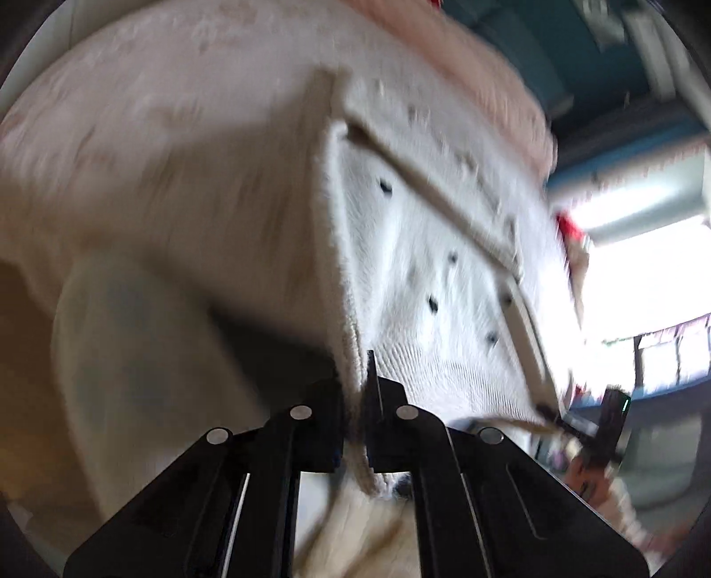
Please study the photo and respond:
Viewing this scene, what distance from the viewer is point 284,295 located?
21.0cm

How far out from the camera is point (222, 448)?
62 mm

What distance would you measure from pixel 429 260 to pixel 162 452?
29.6 cm

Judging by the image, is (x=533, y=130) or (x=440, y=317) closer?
(x=440, y=317)

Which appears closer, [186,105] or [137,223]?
[137,223]

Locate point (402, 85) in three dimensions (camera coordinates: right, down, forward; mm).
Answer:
(105, -448, 470)

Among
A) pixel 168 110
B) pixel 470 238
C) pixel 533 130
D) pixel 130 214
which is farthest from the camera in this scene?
pixel 533 130

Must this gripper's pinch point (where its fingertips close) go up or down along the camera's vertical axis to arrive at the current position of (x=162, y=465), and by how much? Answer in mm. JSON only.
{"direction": "down", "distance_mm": 81}

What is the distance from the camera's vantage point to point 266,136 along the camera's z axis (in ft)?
0.755

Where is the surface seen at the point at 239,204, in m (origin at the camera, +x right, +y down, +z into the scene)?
(-0.094, -0.069, 0.201)

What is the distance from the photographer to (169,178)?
16.6 centimetres

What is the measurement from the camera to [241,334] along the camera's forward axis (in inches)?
7.16

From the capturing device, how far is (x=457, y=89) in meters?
0.774

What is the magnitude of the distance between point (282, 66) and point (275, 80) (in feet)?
0.142

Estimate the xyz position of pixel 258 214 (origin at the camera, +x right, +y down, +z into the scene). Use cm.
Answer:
(-7.9, -6.2, 21.0)

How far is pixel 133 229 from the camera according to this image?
0.143 metres

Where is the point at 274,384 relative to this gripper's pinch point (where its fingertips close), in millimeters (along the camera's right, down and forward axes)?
(-59, 34, 57)

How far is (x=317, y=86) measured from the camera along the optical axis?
29.6 cm

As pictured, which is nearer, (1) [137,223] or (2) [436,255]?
(1) [137,223]

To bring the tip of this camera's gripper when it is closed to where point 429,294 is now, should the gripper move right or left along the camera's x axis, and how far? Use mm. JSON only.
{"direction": "right", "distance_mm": 73}

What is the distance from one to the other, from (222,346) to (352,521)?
20.2 cm

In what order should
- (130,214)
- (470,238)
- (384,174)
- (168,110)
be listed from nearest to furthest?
(130,214) → (168,110) → (384,174) → (470,238)

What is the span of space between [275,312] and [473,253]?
299mm

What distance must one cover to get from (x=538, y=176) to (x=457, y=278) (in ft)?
5.265

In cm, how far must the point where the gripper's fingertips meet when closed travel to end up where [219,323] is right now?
10.4

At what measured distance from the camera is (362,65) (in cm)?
39.6

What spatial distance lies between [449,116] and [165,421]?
796 mm
